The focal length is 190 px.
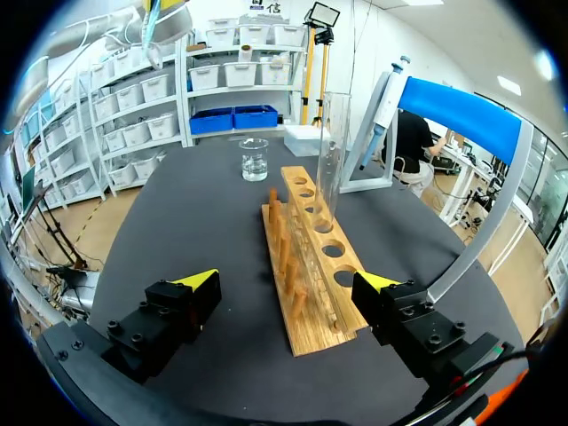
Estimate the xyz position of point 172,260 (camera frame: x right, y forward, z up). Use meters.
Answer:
(-0.170, 0.232, -0.078)

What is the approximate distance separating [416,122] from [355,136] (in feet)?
4.95

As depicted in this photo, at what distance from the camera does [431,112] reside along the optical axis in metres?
0.19

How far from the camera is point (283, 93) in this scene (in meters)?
1.99

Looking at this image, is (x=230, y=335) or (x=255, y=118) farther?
(x=255, y=118)

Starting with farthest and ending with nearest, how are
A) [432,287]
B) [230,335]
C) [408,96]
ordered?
[408,96] → [432,287] → [230,335]

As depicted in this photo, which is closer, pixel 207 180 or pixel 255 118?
pixel 207 180

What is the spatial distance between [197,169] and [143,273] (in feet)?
1.09

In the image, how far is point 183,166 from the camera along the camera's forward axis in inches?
18.94

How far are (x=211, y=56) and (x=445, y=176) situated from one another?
4034 mm

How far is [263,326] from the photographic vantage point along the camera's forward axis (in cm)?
17.4

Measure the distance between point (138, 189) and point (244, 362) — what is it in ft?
7.76

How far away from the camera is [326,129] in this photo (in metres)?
0.12

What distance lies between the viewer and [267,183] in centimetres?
41.0

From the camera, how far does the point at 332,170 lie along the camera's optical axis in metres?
0.14

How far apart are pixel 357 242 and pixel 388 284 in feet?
0.68

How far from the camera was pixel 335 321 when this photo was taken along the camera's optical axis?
15.3 cm

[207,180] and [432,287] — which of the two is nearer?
[432,287]

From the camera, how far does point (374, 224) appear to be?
0.31 m

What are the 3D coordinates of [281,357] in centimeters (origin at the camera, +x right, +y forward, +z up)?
(-0.6, 14.6, -15.2)

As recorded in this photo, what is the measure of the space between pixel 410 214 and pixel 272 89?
5.466ft

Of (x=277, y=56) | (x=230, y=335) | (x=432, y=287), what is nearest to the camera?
(x=230, y=335)

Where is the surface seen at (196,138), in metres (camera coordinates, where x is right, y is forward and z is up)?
(-0.969, 1.730, 0.740)
